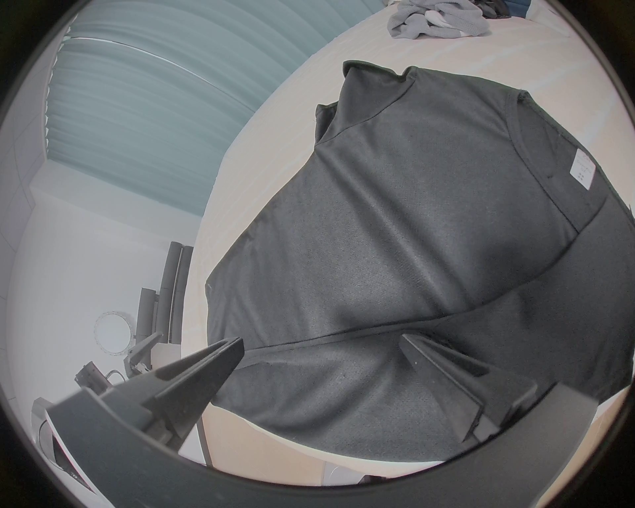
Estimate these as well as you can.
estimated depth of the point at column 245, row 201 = 14.9in.
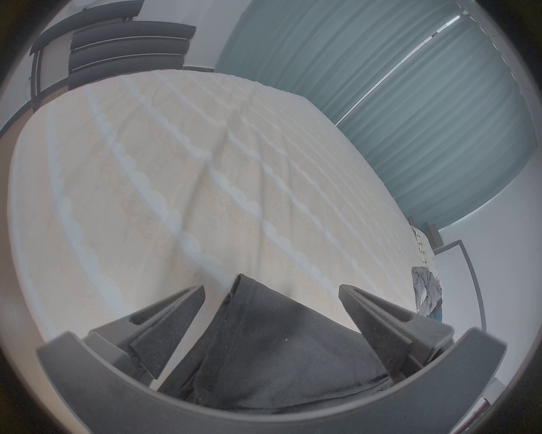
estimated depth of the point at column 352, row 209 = 13.1in.
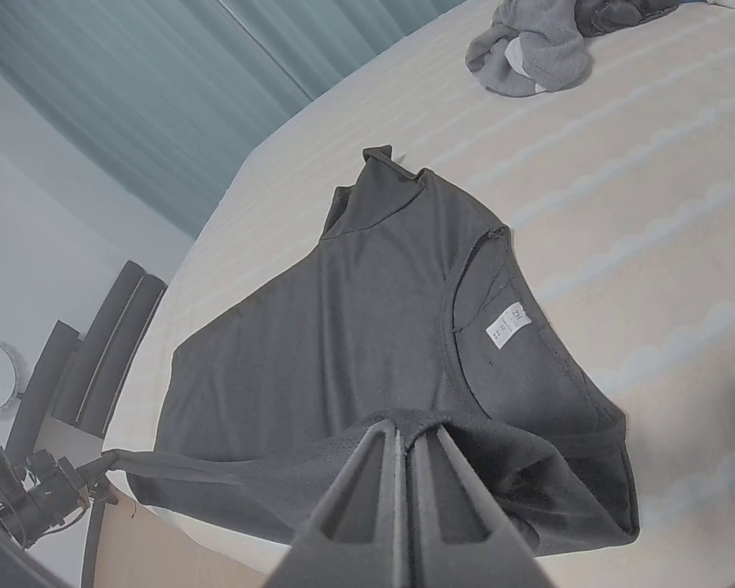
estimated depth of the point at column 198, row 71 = 54.3in.
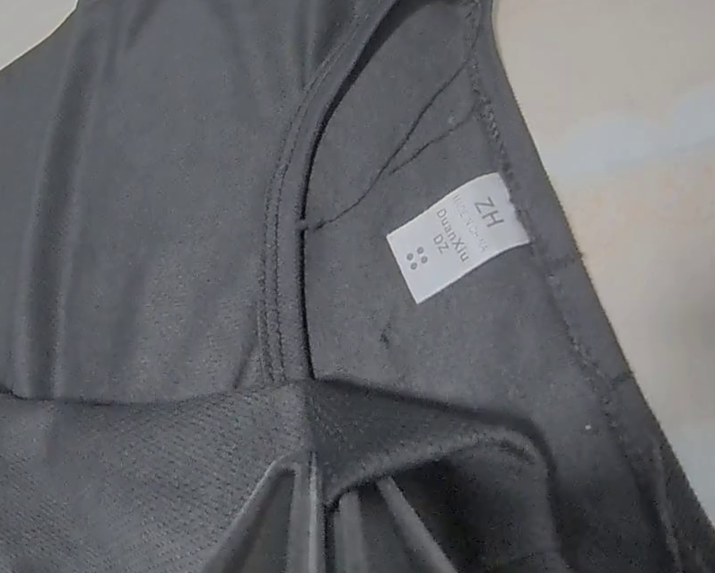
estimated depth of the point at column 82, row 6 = 9.0in.
